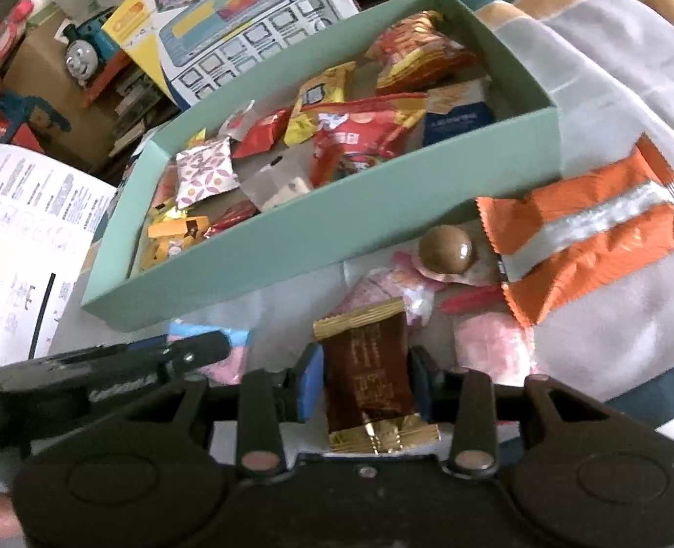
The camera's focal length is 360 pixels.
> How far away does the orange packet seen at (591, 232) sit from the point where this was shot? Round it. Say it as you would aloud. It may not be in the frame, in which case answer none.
five inches
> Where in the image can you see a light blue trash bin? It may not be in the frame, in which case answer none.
none
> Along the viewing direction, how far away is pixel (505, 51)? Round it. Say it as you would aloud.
six inches
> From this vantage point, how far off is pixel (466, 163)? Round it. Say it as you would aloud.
six inches
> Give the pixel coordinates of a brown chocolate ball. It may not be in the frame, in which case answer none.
(447, 251)
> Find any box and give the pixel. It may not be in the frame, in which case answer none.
(303, 242)
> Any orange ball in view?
no
